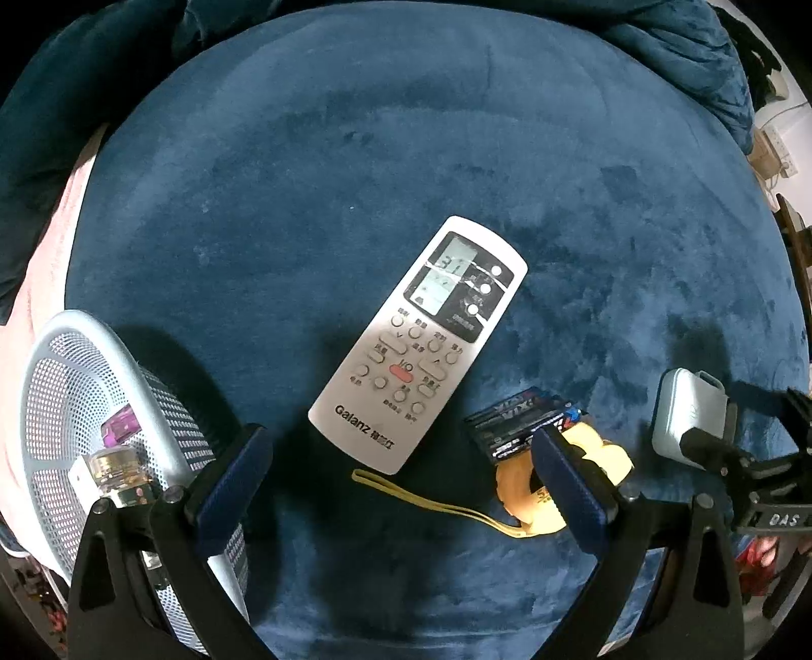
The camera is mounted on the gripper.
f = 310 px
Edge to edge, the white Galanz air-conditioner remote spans 5 cm.
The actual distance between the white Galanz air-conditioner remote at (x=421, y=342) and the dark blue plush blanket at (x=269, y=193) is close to 15 cm.
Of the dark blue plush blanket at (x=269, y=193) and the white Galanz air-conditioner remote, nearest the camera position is the white Galanz air-conditioner remote.
